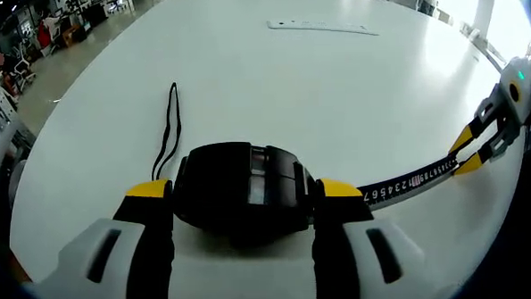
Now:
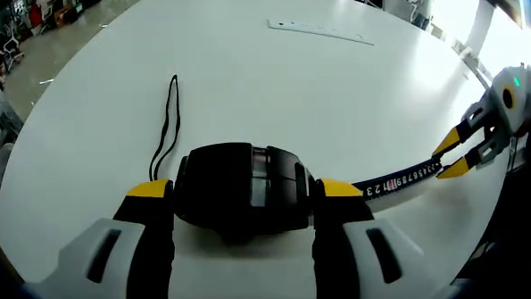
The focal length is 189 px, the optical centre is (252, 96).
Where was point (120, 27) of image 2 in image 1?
[125, 41]
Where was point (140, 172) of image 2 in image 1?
[144, 177]
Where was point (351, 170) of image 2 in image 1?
[357, 166]
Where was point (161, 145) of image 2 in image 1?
[163, 151]
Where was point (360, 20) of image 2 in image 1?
[364, 12]
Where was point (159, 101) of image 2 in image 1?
[162, 108]
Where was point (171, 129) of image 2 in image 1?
[172, 135]
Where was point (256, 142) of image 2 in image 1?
[256, 142]
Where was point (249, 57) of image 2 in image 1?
[250, 59]
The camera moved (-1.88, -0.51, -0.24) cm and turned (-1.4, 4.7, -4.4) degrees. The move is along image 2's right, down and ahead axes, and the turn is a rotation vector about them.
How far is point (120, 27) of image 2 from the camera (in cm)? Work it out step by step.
In image 1: (125, 41)
Lens distortion: too large to triangulate
Depth by eye ≈ 37.3 cm
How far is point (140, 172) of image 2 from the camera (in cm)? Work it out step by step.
In image 1: (144, 177)
Lens distortion: too large to triangulate
Depth by eye ≈ 14.9 cm
